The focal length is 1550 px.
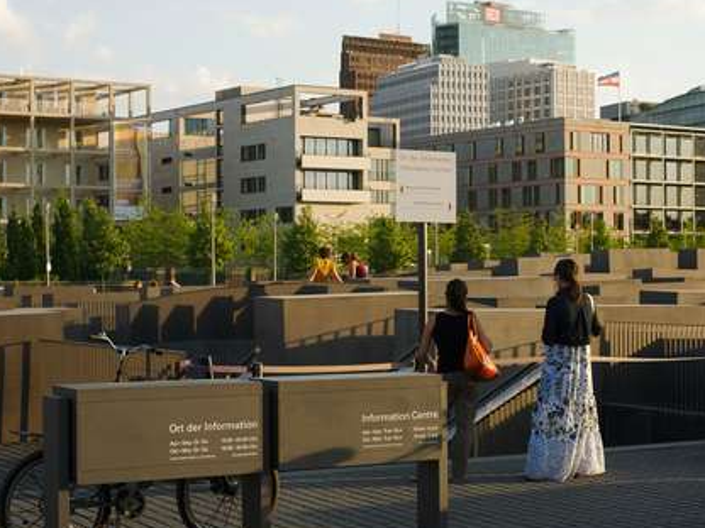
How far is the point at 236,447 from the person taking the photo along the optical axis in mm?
9387

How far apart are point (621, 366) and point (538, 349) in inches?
63.6

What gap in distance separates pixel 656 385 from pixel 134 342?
45.3ft

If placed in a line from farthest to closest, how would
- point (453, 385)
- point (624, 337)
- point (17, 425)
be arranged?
point (624, 337), point (17, 425), point (453, 385)

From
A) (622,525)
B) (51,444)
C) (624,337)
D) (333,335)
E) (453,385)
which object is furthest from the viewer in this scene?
(333,335)

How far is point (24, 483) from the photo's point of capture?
979 cm

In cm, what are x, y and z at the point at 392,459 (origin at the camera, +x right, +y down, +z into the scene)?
(25, 125, 993)

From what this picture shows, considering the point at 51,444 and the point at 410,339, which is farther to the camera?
the point at 410,339

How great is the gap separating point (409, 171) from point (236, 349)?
17.0 metres

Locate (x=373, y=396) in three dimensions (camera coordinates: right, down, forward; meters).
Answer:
(0.14, 0.85, 9.90)

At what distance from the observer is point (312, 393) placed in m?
9.69

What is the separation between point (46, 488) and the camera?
29.9ft

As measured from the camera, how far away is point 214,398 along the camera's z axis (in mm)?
9330

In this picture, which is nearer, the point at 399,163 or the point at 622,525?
the point at 622,525

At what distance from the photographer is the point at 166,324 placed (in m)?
31.4

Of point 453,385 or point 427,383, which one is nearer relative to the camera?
point 427,383

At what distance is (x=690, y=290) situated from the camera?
32137mm

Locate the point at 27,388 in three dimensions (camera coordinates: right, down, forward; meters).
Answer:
(-3.52, 1.35, 17.02)

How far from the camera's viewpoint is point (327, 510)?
11592 millimetres

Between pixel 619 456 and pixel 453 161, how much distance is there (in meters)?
3.26

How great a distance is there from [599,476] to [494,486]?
1068 millimetres

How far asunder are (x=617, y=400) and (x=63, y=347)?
22.9ft

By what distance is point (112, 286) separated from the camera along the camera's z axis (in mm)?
58583
